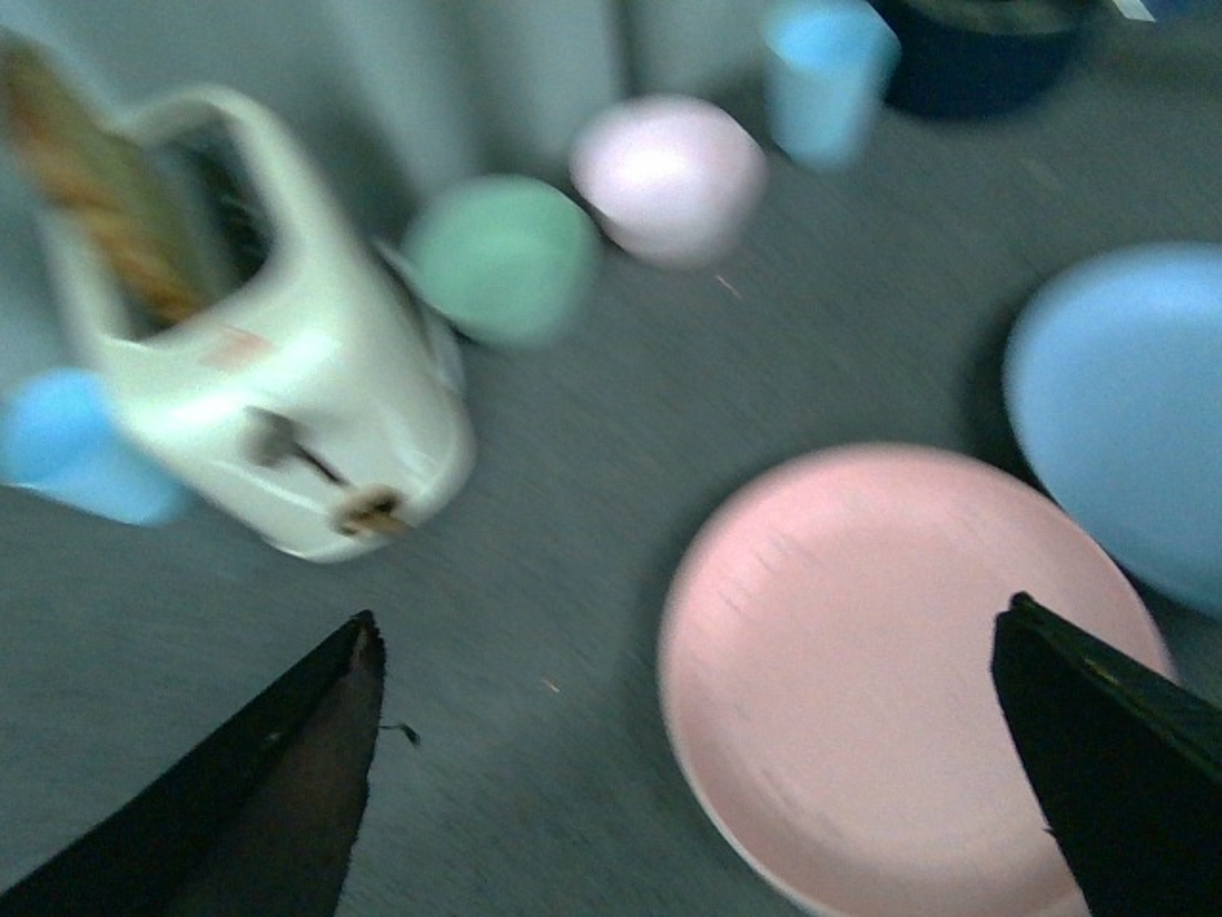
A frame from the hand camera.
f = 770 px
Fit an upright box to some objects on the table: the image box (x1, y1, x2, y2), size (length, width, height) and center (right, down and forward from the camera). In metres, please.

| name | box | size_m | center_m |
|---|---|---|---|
| pink cup | [571, 96, 766, 267] | [0.134, 0.121, 0.042] | [0.039, -0.186, 0.530] |

